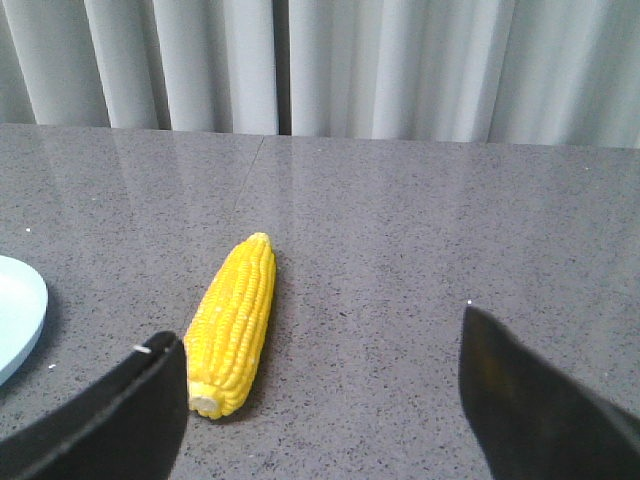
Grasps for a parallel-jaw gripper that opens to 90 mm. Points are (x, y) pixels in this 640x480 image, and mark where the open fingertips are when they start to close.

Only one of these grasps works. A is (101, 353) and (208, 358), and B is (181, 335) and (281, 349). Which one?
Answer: B

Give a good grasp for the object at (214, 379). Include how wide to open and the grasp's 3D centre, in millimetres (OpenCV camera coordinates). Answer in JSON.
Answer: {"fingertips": [[181, 311], [298, 313]], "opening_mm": 88, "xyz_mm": [-58, 64, 372]}

